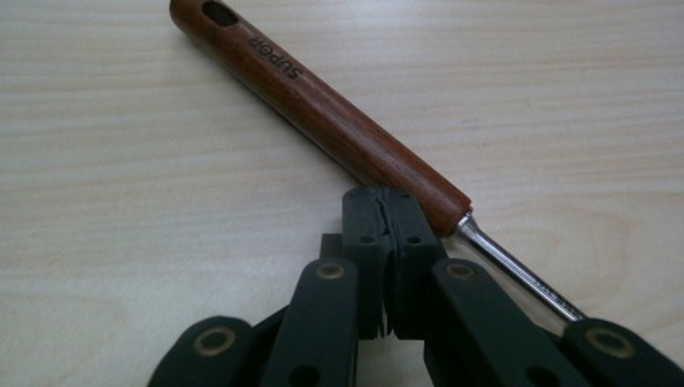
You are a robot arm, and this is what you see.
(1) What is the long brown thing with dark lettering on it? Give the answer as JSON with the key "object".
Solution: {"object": "wooden utensil handle"}
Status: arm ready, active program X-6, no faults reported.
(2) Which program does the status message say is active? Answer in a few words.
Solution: Program X-6
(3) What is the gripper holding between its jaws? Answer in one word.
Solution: Nothing
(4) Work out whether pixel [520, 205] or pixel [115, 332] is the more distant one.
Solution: pixel [520, 205]
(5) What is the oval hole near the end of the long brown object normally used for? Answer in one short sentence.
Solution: It is used for hanging the object on a hook.
